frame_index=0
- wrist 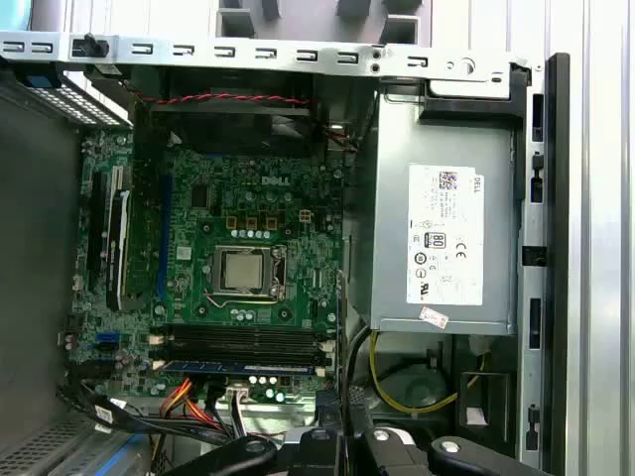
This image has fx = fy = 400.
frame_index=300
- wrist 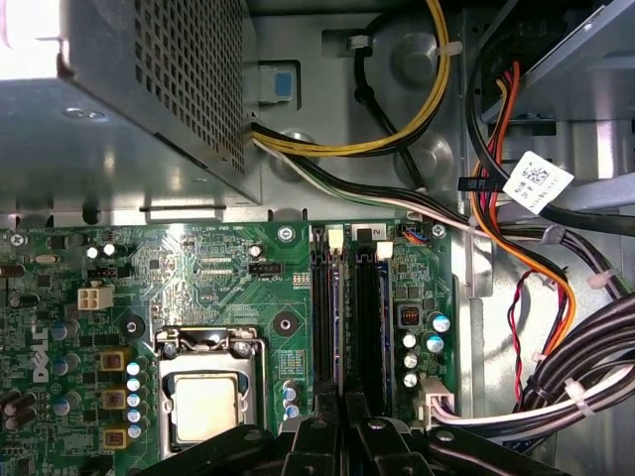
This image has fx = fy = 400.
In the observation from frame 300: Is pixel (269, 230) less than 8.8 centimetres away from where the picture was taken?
no
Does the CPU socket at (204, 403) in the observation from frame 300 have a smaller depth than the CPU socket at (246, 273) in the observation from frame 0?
yes
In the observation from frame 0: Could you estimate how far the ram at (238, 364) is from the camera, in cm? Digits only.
34.5
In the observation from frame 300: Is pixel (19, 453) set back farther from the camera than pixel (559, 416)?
yes
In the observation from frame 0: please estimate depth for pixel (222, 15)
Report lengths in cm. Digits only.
34.3
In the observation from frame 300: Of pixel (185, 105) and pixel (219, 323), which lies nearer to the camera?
pixel (185, 105)
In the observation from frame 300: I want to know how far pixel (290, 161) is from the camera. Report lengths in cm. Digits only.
18.0
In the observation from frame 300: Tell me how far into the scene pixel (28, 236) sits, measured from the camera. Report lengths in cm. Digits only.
19.3
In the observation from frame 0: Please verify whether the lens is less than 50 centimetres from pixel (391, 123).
yes
